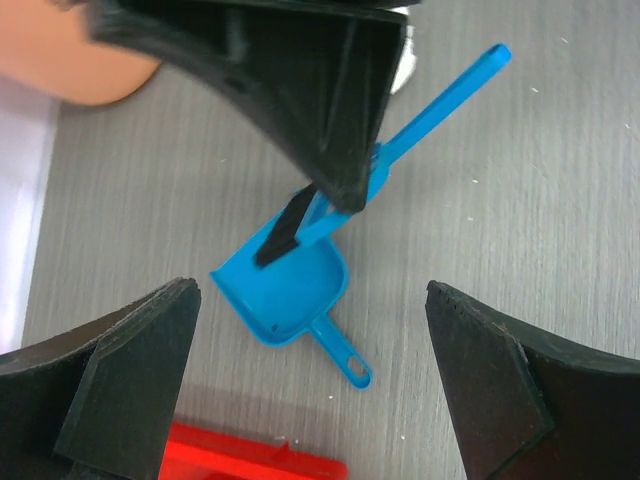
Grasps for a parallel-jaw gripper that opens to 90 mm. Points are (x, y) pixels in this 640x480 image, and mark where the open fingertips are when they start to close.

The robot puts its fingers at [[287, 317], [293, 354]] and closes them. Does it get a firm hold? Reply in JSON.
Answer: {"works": true}

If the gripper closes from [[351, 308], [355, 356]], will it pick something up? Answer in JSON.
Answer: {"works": false, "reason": "too_narrow"}

